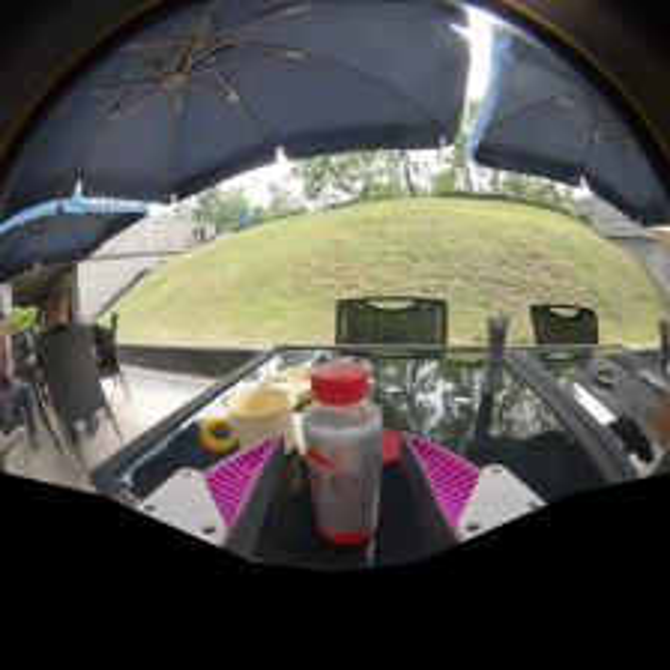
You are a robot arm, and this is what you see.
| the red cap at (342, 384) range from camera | 16 cm. |
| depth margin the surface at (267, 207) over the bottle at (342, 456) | 523 cm. |
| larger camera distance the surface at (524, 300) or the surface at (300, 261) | The surface at (300, 261). |
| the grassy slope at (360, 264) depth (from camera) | 401 cm. |
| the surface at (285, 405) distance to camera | 34 cm. |
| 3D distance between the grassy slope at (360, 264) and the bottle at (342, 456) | 404 cm. |
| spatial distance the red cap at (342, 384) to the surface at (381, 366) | 54 cm. |
